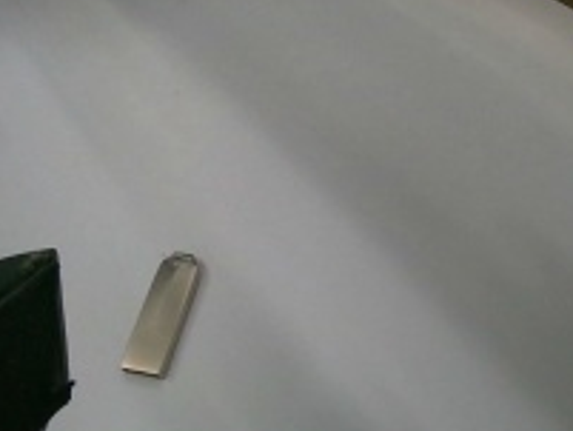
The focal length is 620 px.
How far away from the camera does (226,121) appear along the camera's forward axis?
8.96 inches

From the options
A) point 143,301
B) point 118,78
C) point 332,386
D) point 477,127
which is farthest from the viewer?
point 118,78

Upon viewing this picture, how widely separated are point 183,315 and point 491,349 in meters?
0.09

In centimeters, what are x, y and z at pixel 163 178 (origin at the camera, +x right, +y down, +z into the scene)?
(-4.2, -1.3, 21.6)

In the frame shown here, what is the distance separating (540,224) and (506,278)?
0.072ft

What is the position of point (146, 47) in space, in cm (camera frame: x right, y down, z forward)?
(-5.8, -7.0, 26.1)

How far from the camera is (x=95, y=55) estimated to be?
10.37 inches

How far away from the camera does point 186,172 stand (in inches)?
8.47

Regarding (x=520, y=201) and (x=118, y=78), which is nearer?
(x=520, y=201)

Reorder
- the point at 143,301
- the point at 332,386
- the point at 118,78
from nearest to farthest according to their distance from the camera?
the point at 332,386 → the point at 143,301 → the point at 118,78

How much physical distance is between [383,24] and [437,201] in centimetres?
9.1

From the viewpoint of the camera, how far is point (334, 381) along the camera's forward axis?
16.2 centimetres

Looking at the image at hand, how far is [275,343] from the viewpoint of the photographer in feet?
0.56

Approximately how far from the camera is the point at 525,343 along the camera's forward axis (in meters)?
0.16

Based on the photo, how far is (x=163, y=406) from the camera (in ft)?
0.54

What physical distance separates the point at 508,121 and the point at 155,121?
0.13 metres

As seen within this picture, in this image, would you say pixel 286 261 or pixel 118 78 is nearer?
pixel 286 261

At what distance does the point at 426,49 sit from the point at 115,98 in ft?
0.40

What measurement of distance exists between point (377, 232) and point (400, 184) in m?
0.02

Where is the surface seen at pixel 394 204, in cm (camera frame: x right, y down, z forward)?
(3.4, -0.4, 19.4)

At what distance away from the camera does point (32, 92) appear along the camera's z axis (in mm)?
255

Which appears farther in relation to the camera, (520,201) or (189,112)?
(189,112)

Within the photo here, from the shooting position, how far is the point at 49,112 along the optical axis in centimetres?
24.6
